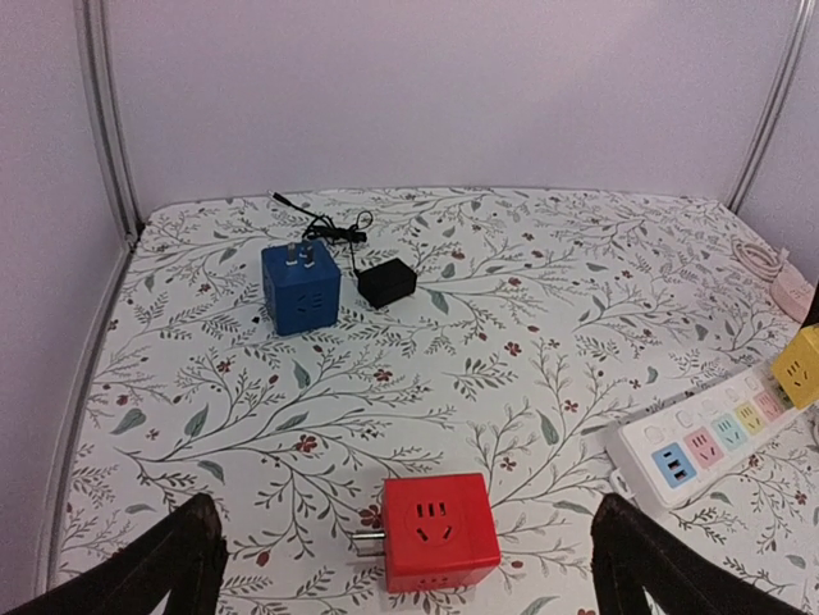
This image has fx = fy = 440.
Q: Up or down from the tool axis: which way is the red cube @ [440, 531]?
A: Move down.
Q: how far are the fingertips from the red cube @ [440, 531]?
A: Looks like 142 mm.
